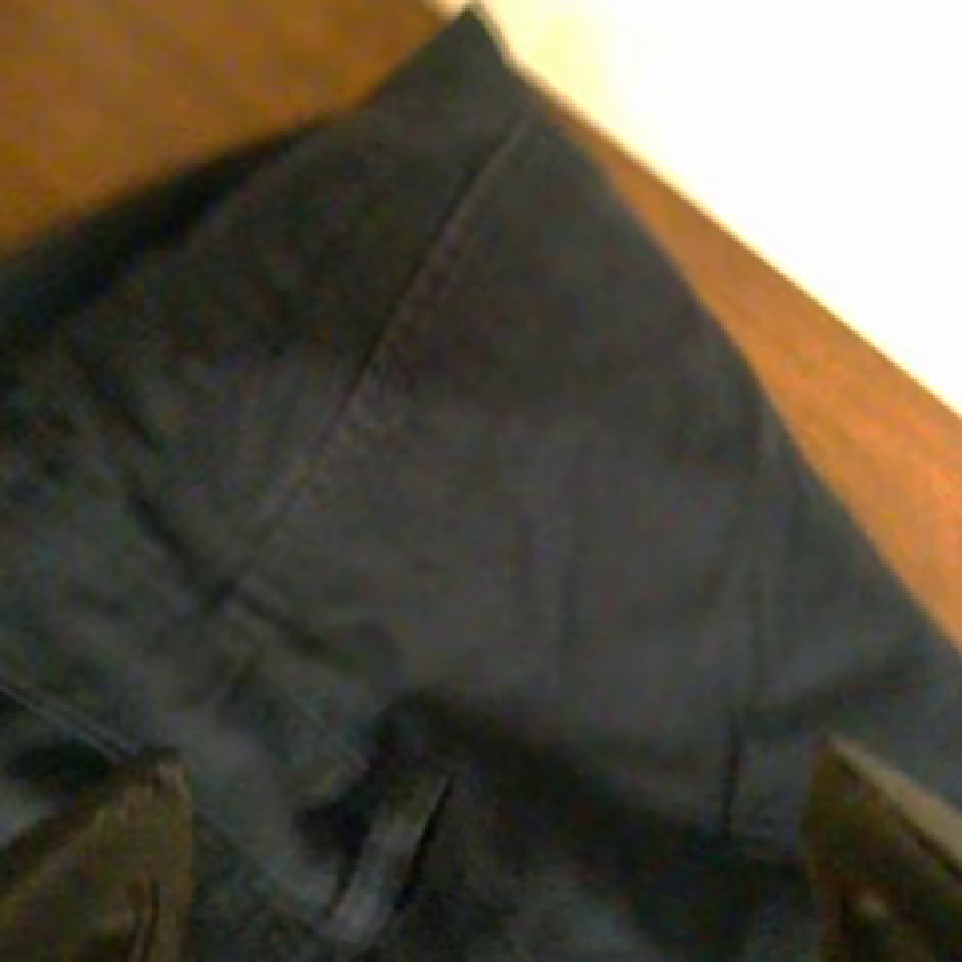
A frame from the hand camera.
State the distance between the gripper fingertips and the navy cloth at <308, 490>. Answer: Something like 0.174 m.
